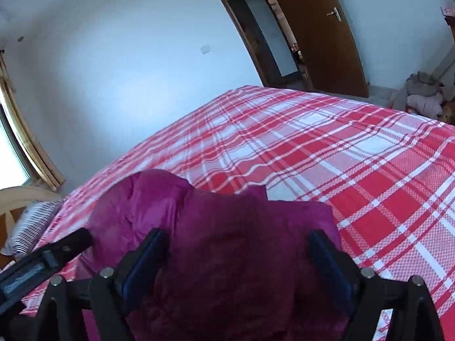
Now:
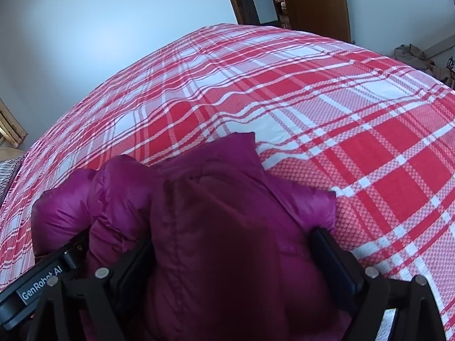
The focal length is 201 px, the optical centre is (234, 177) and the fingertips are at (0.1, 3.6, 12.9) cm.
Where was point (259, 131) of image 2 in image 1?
[275, 195]
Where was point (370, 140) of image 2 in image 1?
[352, 192]
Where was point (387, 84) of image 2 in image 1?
[377, 139]
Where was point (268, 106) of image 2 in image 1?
[282, 176]
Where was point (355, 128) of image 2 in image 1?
[342, 186]
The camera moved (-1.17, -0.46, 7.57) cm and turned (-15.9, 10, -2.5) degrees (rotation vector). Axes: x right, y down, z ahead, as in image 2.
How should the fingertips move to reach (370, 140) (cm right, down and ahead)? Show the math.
Match in image 1: (352, 192)
Lens distortion: too large to triangulate
Depth ≈ 12.4 cm
Right of the camera ≈ 10.2 cm
Down from the camera ≈ -2.8 cm
Offset = (right, down, depth) - fingertips = (10.2, -2.8, 12.4) - (0.1, 3.6, 12.9) = (10.1, -6.4, -0.5) cm
Between the fingers? no
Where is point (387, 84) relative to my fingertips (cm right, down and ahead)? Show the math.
Match in image 1: (377, 139)
Lens distortion: too large to triangulate
Depth ≈ 15.9 cm
Right of the camera ≈ 17.4 cm
Down from the camera ≈ -10.5 cm
Offset = (right, down, depth) - fingertips = (17.4, -10.5, 15.9) - (0.1, 3.6, 12.9) = (17.3, -14.1, 3.0) cm
Between the fingers? no
